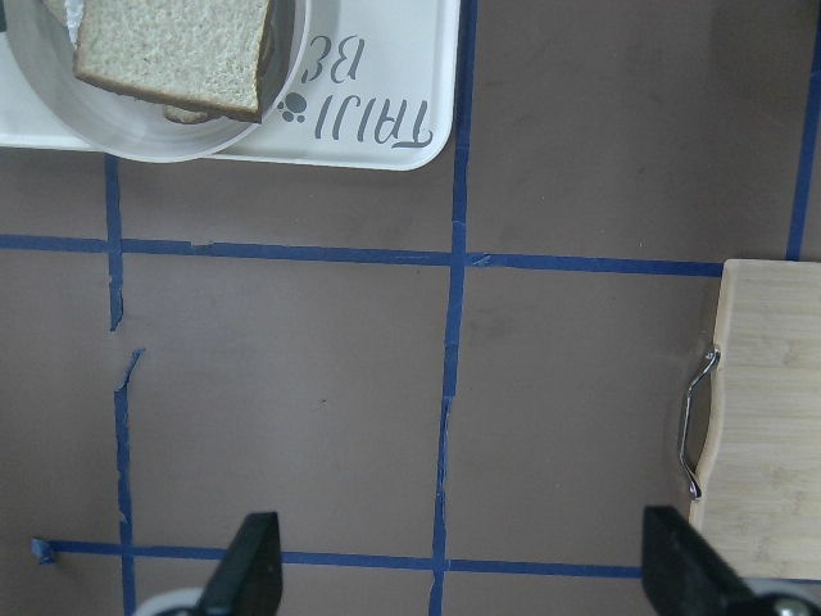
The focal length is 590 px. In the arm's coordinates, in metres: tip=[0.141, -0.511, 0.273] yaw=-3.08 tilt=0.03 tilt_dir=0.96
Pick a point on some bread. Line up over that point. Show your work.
Bread: at (189, 54)
Going straight down, the gripper lands at: (437, 344)
Offset right in the picture ≈ -0.138 m
Offset up in the picture ≈ 0.182 m
Picture right, in the arm's axes = (cos(yaw), sin(yaw)) = (cos(-3.08), sin(-3.08)) = (-0.998, -0.062)
Picture up, in the arm's axes = (-sin(yaw), cos(yaw)) = (0.062, -0.998)
Move = offset right * picture right + offset up * picture up = -0.138 * (-0.998, -0.062) + 0.182 * (0.062, -0.998) = (0.149, -0.173) m
New position = tip + move = (0.141, -0.511) + (0.149, -0.173) = (0.290, -0.684) m
Distance to move = sqrt(0.149^2 + (-0.173)^2) = 0.228 m
Lined up before the move (within 0.02 m)? 0.228 >= 0.02, so no
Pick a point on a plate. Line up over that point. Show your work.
Plate: at (126, 127)
Going straight down, the gripper lands at: (437, 344)
Offset right in the picture ≈ -0.213 m
Offset up in the picture ≈ 0.157 m
Picture right, in the arm's axes = (cos(yaw), sin(yaw)) = (cos(-3.08), sin(-3.08)) = (-0.998, -0.062)
Picture up, in the arm's axes = (-sin(yaw), cos(yaw)) = (0.062, -0.998)
Move = offset right * picture right + offset up * picture up = -0.213 * (-0.998, -0.062) + 0.157 * (0.062, -0.998) = (0.222, -0.143) m
New position = tip + move = (0.141, -0.511) + (0.222, -0.143) = (0.363, -0.654) m
Distance to move = sqrt(0.222^2 + (-0.143)^2) = 0.264 m
Lined up before the move (within 0.02 m)? 0.264 >= 0.02, so no
